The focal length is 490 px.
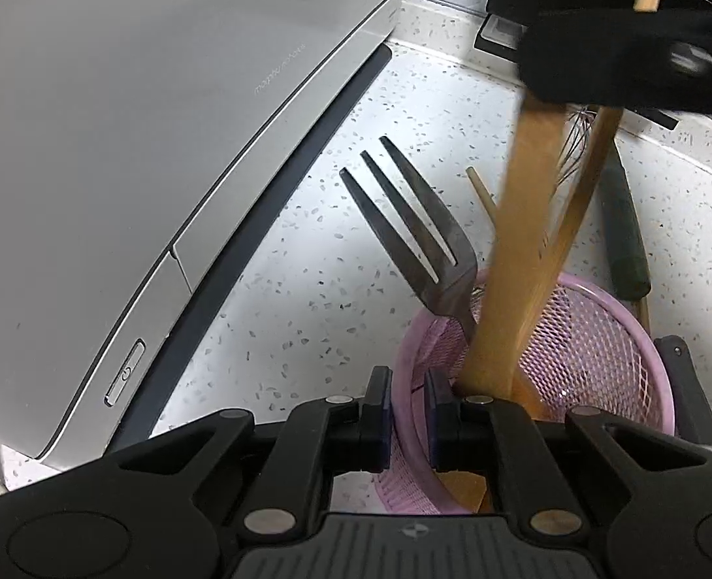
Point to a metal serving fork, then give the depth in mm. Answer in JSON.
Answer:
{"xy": [412, 226], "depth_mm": 274}

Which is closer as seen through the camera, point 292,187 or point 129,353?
point 129,353

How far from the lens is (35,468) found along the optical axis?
0.189 m

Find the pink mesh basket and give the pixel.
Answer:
(601,350)

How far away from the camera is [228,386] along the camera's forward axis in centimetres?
22.1

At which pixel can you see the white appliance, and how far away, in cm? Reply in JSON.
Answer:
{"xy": [118, 89], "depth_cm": 11.1}

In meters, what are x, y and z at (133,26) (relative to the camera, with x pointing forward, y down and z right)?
(0.103, -0.066, -0.060)

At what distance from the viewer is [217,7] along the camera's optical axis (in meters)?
0.135

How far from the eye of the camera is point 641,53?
0.180 feet

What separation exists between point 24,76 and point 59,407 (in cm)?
10.5

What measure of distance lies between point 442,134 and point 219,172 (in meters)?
0.177

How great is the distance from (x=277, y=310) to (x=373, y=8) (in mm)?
201

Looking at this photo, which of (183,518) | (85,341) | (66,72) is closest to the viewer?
(183,518)

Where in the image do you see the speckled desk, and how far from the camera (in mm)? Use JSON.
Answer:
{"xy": [294, 285], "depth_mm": 249}

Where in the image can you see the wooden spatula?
(520, 246)

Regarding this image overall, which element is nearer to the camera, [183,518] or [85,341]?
[183,518]

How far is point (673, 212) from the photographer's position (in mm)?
303

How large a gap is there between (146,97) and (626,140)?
0.357 meters

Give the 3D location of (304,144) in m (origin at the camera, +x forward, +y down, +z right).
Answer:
(0.295, -0.090, -0.034)

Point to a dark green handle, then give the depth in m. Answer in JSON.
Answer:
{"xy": [624, 232], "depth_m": 0.266}

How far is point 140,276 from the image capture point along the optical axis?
16.5cm

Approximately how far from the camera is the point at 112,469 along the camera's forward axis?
69 mm

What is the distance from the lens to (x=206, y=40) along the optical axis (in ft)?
0.458
